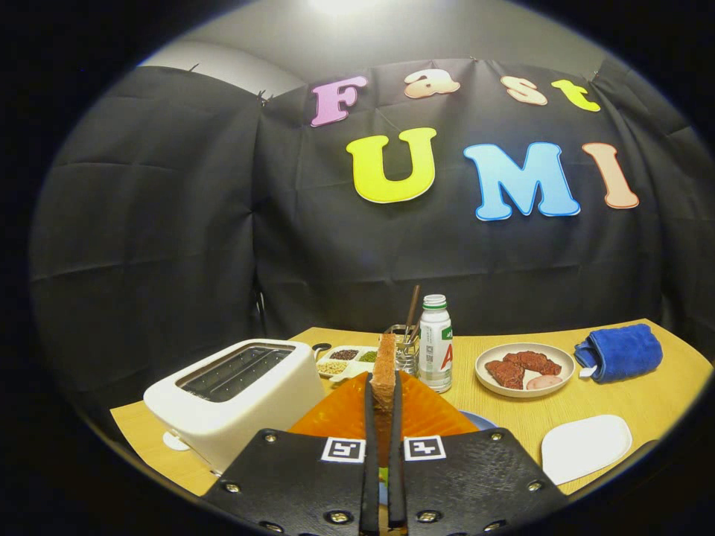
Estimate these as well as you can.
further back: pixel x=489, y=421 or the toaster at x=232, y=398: Pixel x=489, y=421
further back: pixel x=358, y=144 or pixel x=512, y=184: Pixel x=358, y=144
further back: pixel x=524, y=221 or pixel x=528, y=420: Pixel x=524, y=221
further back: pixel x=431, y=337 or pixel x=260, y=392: Pixel x=431, y=337
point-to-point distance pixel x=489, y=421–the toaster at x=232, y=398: 30.4 cm
